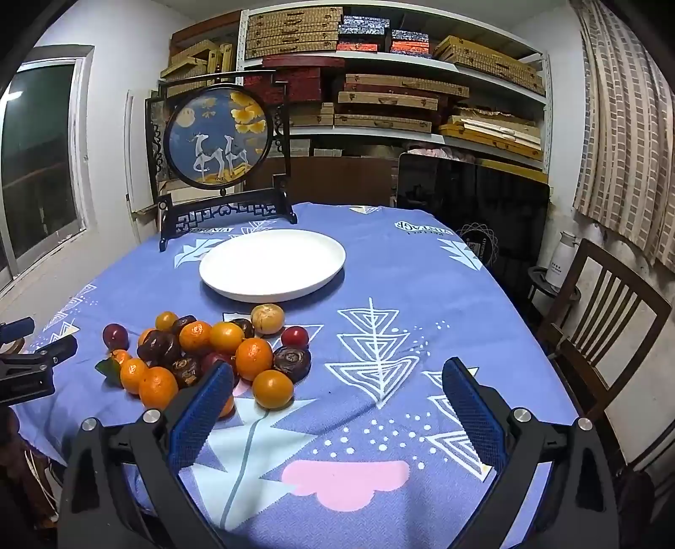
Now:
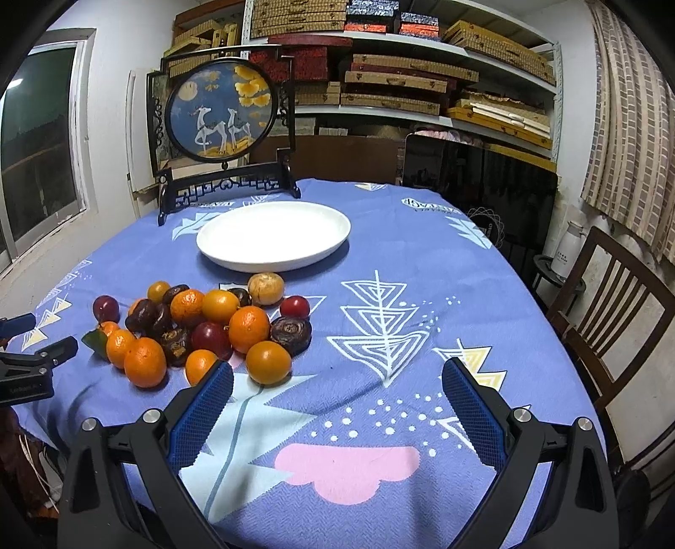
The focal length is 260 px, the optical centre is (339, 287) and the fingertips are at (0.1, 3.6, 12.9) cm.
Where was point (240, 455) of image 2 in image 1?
[251, 471]
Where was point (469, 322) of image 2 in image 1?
[459, 345]
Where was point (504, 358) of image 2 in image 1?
[492, 377]
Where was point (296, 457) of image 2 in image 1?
[300, 471]
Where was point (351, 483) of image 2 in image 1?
[349, 493]
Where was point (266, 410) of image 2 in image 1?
[273, 431]
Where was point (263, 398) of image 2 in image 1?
[269, 421]
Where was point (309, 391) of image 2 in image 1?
[310, 414]
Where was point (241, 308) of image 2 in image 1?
[246, 340]
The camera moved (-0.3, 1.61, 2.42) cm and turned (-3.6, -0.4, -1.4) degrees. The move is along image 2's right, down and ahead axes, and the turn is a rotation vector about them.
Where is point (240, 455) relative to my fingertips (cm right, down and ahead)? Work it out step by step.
Match in image 1: (251, 471)
Lens distortion: too large to triangulate
Estimated depth ≈ 14.4 cm
Right of the camera ≈ -6.9 cm
Down from the camera ≈ 11.7 cm
Offset = (right, down, depth) − fingertips = (-6.9, 11.7, 14.4) − (0.1, 3.6, 12.9) = (-7.0, 8.1, 1.5) cm
Between the fingers? no
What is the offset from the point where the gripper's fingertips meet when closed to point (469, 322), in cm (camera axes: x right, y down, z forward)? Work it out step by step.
Match in image 1: (459, 345)
Lens distortion: too large to triangulate
Estimated depth ≈ 27.7 cm
Right of the camera ≈ 15.3 cm
Down from the camera ≈ 4.1 cm
Offset = (right, down, depth) − fingertips = (15.3, 4.1, 27.7) − (0.1, 3.6, 12.9) = (15.2, 0.5, 14.8) cm
Between the fingers? no
